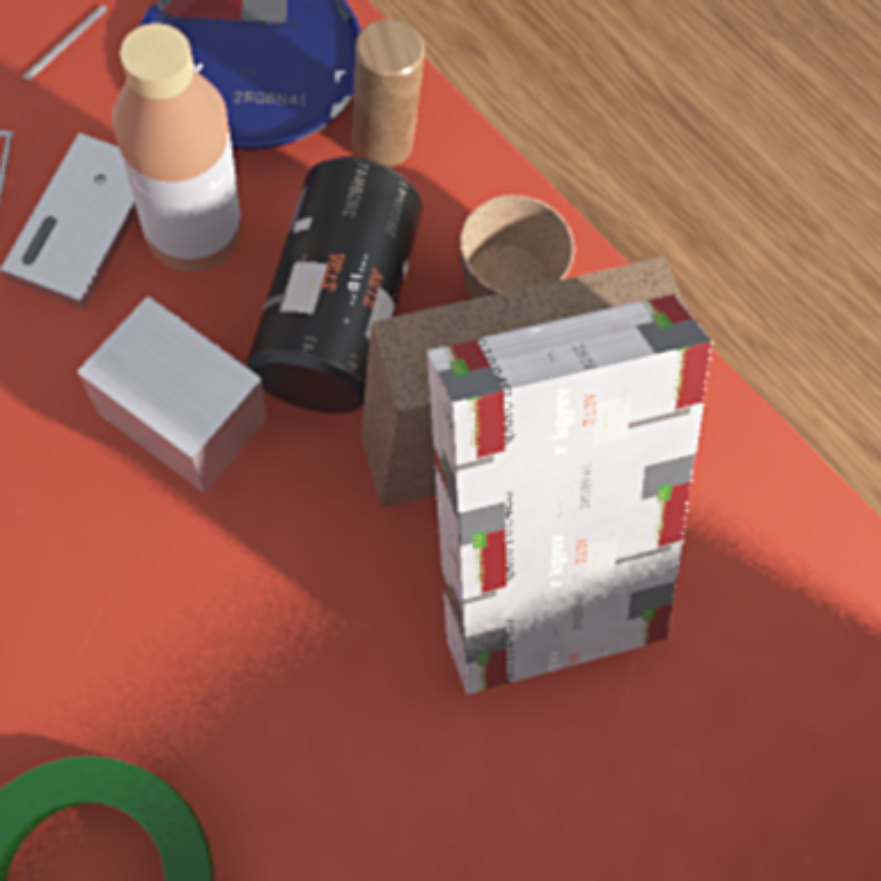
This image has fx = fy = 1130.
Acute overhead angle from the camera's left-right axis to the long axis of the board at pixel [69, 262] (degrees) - 70°
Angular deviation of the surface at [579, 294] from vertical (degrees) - 90°
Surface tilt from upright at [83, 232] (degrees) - 90°
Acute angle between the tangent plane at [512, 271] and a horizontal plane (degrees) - 0°
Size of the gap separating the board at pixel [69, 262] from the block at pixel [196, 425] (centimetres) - 5 centimeters
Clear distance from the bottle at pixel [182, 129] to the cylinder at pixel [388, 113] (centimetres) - 8 centimeters
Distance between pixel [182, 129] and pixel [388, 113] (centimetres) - 13 centimeters
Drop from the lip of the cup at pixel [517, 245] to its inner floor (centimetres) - 4 centimeters
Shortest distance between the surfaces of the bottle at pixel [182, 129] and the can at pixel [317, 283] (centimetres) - 3 centimeters
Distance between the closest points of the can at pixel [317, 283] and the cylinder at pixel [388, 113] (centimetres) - 4 centimeters
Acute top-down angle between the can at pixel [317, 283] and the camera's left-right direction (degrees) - 77°
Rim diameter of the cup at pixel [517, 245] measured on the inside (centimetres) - 6 centimeters
